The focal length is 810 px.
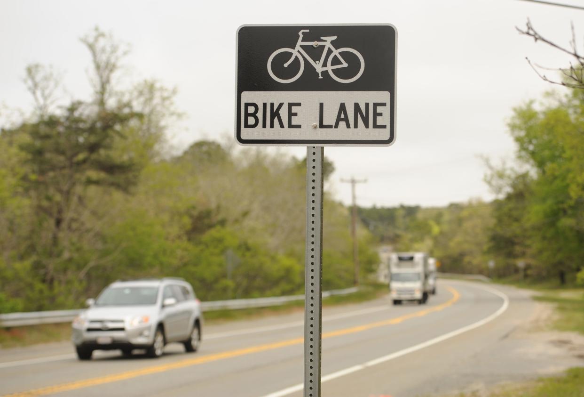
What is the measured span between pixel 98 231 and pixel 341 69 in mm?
28865

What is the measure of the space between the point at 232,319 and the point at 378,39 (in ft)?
100

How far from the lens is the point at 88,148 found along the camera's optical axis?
3089cm

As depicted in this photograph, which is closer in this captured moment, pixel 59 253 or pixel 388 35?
pixel 388 35

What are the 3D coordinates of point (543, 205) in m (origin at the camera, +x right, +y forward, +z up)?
(17.73, 56.97, -0.46)

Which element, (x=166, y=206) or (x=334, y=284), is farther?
(x=334, y=284)

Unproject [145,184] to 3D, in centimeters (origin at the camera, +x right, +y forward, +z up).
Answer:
(-663, 3659, 62)

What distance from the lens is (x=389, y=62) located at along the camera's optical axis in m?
3.98

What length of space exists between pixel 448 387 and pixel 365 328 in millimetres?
15647

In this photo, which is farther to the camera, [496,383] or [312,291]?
[496,383]

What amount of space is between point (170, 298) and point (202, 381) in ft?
16.5

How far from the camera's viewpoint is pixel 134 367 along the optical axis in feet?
51.2

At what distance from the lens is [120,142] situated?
38.5 meters

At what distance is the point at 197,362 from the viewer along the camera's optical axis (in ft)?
55.2

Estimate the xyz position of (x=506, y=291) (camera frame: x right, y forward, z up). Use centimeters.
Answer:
(1857, 7012, -807)

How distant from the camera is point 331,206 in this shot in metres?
66.7

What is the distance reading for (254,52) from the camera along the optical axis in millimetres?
4070

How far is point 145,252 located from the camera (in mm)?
31281

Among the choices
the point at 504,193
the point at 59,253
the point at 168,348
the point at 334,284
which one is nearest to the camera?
the point at 168,348

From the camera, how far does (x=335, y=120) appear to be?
3.94 metres

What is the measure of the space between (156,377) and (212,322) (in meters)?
18.2

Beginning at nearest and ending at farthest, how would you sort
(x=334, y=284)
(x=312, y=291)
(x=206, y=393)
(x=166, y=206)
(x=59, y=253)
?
(x=312, y=291) → (x=206, y=393) → (x=59, y=253) → (x=166, y=206) → (x=334, y=284)

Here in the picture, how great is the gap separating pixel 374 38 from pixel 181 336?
615 inches
